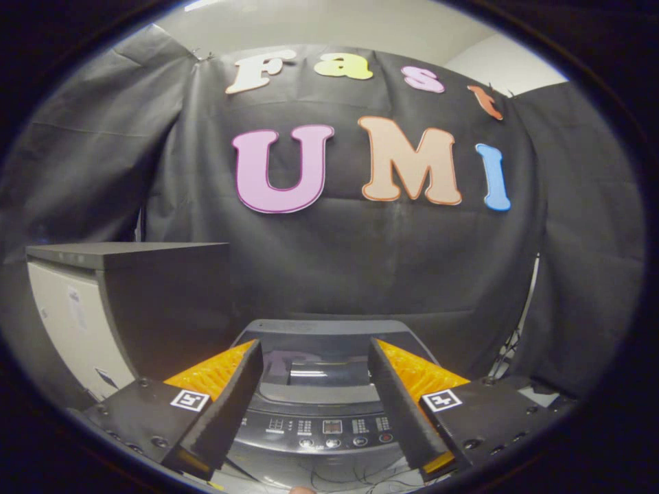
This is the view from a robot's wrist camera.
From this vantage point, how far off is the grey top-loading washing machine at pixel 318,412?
21.4 centimetres
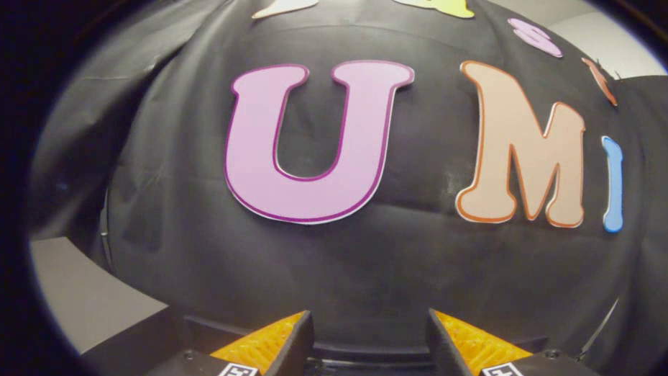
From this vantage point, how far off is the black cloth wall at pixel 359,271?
31.5 centimetres
